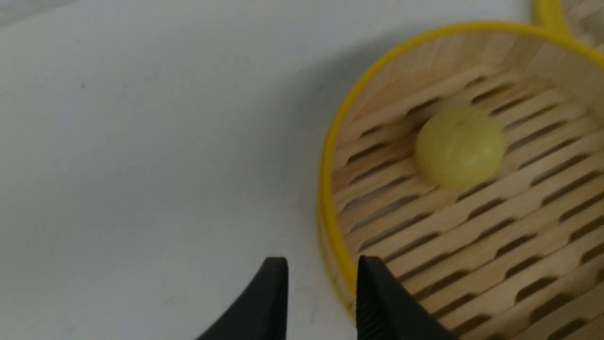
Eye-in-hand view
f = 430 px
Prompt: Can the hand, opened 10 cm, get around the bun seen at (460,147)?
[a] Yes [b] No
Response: a

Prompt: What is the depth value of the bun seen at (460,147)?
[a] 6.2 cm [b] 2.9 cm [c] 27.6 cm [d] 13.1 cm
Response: c

